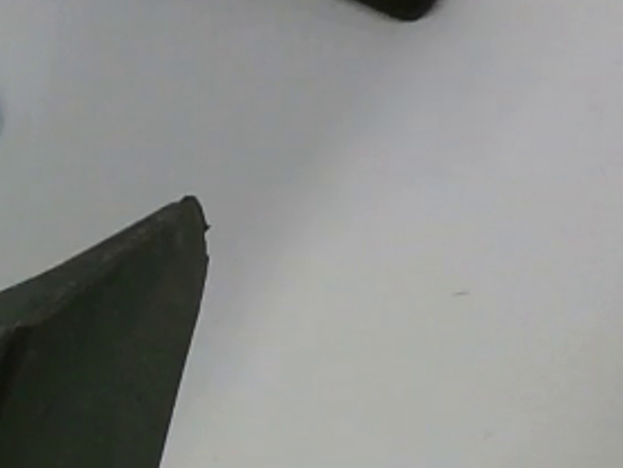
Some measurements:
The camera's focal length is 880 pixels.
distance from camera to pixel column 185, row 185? around 11.6 in
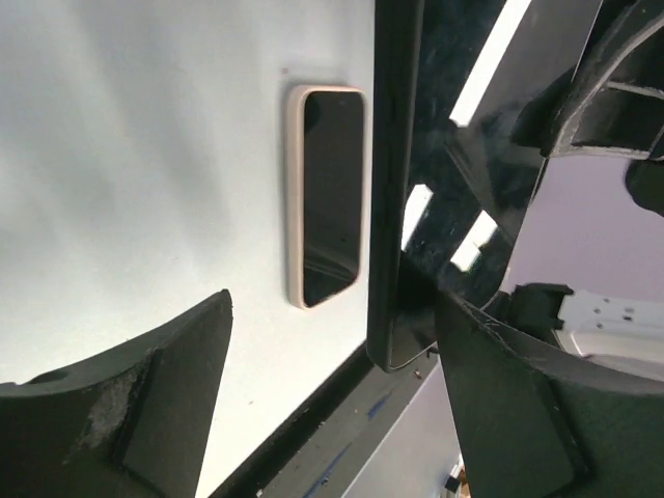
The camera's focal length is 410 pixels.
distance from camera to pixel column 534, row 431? around 2.9 in
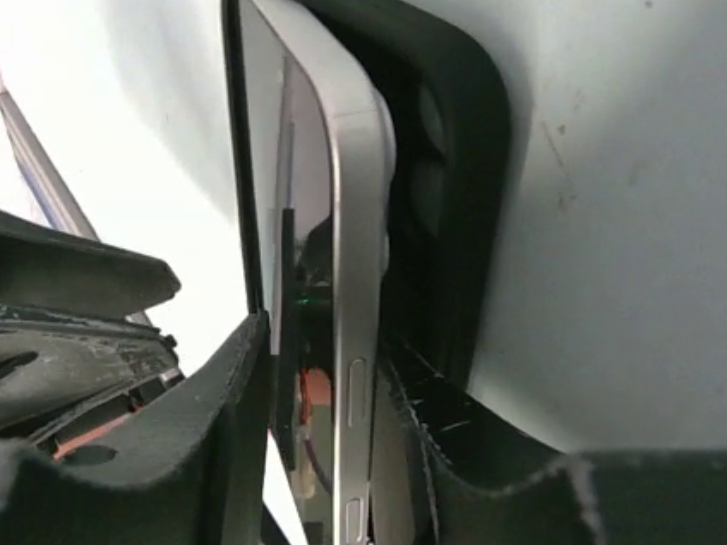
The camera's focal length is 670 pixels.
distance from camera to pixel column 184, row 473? around 2.4 in
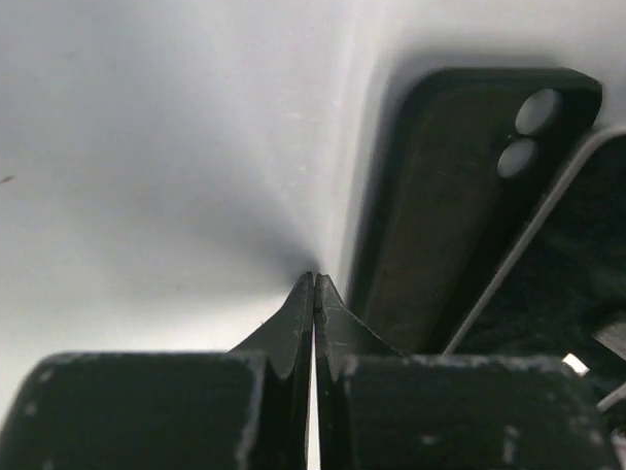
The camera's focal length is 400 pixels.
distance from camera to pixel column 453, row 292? around 6.8 in
